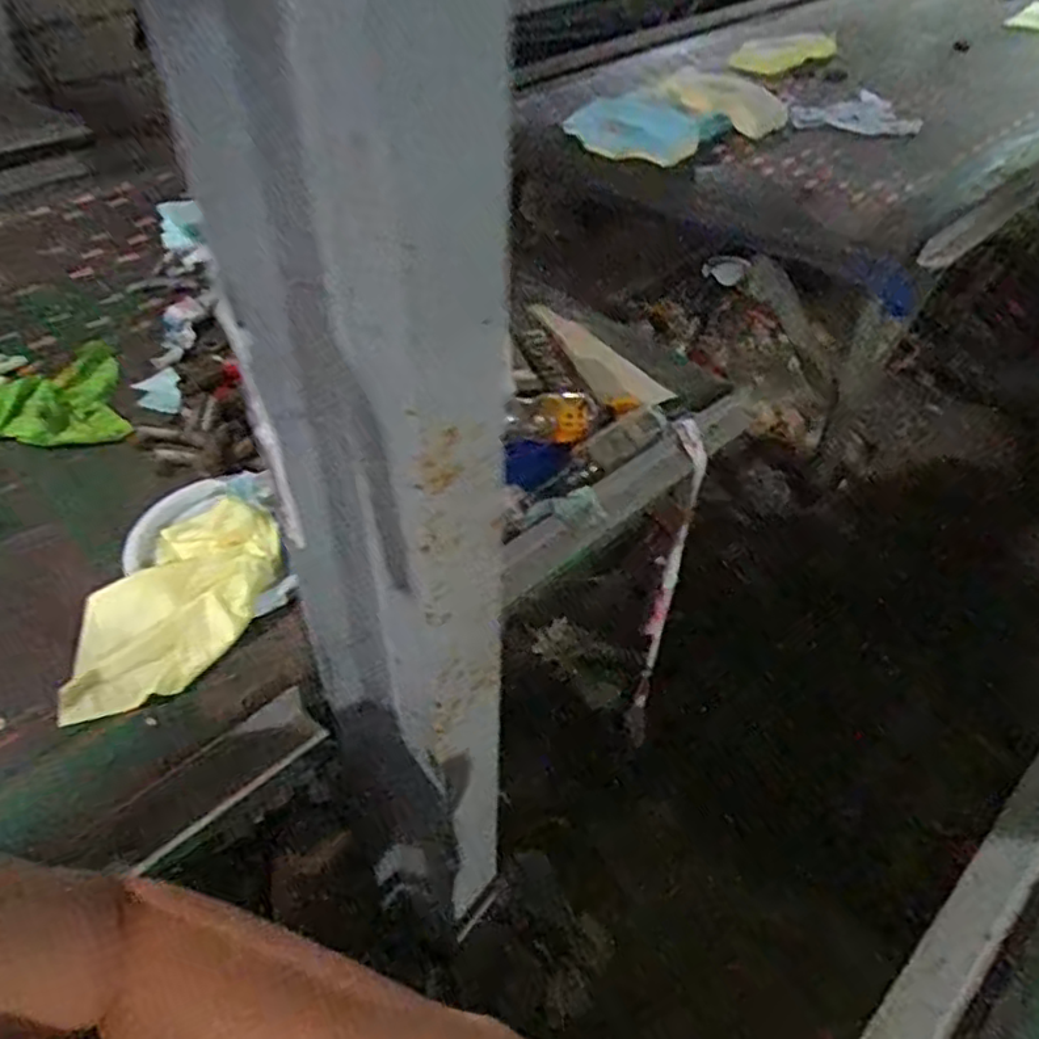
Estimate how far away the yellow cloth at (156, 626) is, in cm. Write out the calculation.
Edge pixels: (57, 718), (274, 518)
True size ≈ 28.1 cm
Apparent size = √((274 − 57)² + (718 − 518)²) = 295 px
Focal length ≈ 790 px
Depth = focal length × true size / apparent size = 790 × 28.1 / 295 = 75.3 cm
